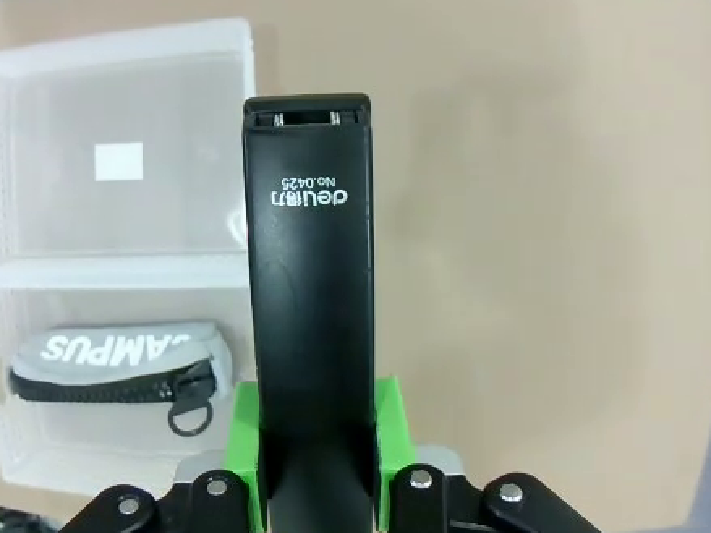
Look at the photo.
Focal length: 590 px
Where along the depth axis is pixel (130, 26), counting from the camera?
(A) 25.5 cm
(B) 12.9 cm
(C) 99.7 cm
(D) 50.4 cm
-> (D)
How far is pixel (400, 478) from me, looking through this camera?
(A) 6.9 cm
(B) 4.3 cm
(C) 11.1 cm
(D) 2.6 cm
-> (C)
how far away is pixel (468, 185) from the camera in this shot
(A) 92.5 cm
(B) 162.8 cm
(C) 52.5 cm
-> (C)
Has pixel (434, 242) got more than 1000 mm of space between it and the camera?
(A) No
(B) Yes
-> (A)
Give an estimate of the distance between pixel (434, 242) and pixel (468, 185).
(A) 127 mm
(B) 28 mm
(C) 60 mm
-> (C)
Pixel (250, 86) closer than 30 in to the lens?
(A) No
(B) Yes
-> (B)
